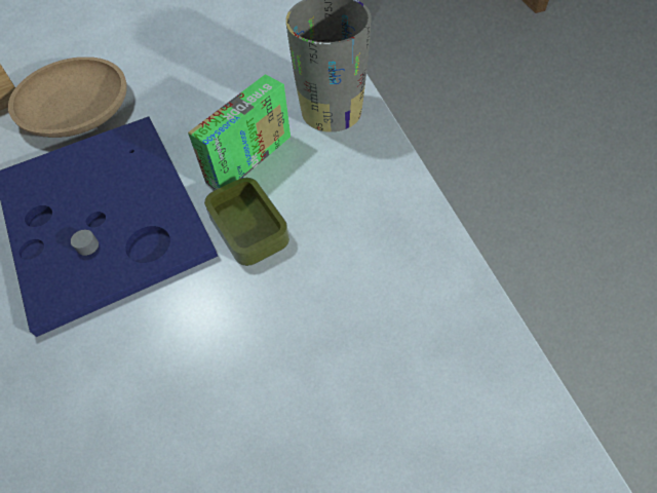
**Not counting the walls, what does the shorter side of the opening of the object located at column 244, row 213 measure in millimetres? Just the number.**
38

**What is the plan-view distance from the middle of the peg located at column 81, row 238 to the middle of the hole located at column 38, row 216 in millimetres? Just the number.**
59

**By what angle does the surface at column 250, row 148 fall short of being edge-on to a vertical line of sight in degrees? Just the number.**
0

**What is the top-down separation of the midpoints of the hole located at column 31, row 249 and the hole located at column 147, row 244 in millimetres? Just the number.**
94

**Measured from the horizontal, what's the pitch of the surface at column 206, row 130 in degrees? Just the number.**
0

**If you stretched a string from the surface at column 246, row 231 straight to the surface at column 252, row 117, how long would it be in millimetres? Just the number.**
95

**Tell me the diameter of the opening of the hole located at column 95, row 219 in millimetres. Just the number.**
16

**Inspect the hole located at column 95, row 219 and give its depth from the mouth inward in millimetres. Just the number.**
6

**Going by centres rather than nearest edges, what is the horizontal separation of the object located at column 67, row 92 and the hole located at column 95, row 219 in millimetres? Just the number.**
163

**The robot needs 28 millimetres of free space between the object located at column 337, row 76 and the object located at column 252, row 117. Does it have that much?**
Nope

